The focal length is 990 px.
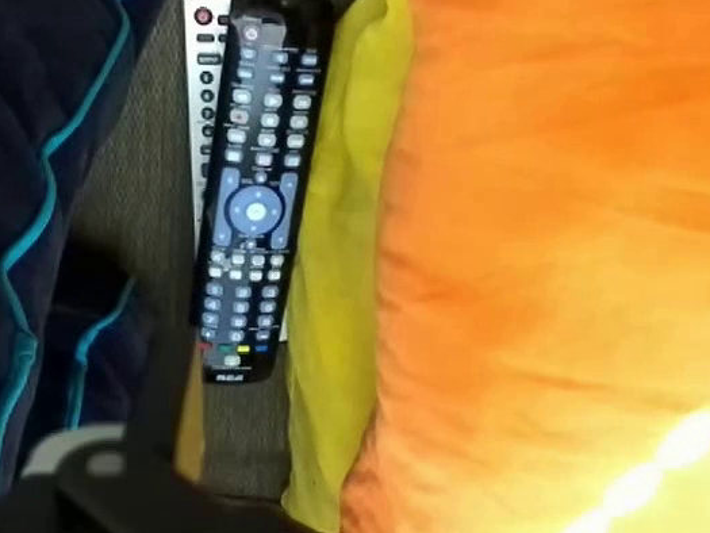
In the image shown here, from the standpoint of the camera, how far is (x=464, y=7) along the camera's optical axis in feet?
1.017

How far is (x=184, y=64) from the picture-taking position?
1.568 feet

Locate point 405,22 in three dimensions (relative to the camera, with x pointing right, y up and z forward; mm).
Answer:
(19, 97, 392)

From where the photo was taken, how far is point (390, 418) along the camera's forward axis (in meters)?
0.367

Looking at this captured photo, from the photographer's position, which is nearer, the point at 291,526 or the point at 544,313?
the point at 291,526

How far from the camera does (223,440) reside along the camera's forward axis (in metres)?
0.585

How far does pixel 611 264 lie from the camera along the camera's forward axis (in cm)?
30.5

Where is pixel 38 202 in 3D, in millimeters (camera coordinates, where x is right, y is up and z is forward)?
(-110, 22, 336)

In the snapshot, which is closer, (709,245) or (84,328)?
(709,245)

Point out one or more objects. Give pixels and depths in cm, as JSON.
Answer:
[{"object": "orange pillow", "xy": [629, 103], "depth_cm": 29.5}, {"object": "black remote", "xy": [265, 142], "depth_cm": 45.8}, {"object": "silver remote", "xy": [202, 96], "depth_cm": 47.5}, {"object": "yellow pillow", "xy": [348, 252], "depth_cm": 46.9}]

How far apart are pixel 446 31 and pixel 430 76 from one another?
0.63 inches

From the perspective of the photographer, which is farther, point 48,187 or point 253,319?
point 253,319

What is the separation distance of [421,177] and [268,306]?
0.190 metres

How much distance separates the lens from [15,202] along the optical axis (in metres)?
0.325

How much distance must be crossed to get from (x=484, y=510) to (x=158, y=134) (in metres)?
0.256

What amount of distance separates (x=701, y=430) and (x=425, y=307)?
94 millimetres

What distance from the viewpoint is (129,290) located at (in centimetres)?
49.4

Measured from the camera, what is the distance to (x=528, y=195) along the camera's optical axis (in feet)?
1.022
